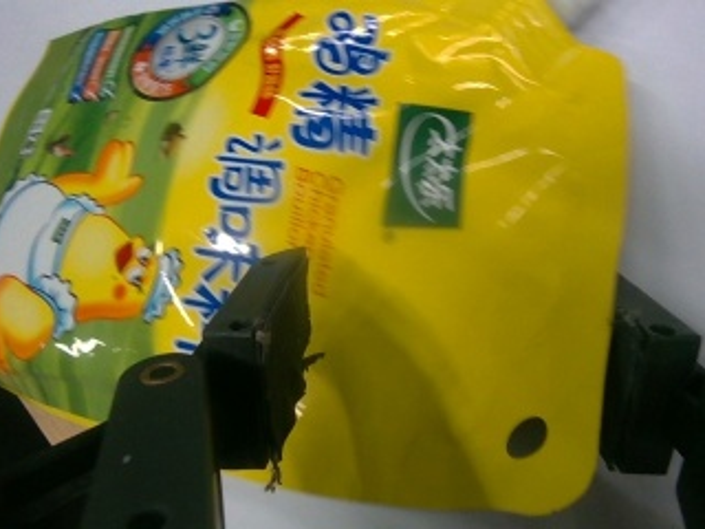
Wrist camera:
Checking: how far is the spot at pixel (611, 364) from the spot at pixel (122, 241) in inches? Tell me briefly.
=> ~5 inches
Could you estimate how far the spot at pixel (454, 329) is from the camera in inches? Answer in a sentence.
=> It's roughly 3 inches from the lens.
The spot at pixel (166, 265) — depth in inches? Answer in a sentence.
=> I'd estimate 5 inches.
